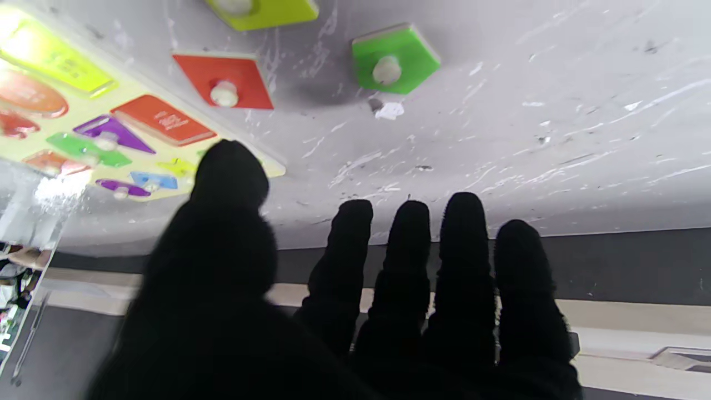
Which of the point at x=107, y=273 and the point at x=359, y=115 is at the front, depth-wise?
Of the point at x=107, y=273 and the point at x=359, y=115, the one in front from the camera's view is the point at x=359, y=115.
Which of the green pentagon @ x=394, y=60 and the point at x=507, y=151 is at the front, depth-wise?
Of the green pentagon @ x=394, y=60 and the point at x=507, y=151, the one in front from the camera's view is the green pentagon @ x=394, y=60.
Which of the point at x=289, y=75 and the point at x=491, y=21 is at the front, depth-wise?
Of the point at x=289, y=75 and the point at x=491, y=21, the one in front from the camera's view is the point at x=491, y=21.
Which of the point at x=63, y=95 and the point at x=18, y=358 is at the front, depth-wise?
Of the point at x=63, y=95 and the point at x=18, y=358, the one in front from the camera's view is the point at x=63, y=95.
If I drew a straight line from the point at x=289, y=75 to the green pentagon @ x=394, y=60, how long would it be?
The segment joining the point at x=289, y=75 and the green pentagon @ x=394, y=60 has a length of 0.058 metres.
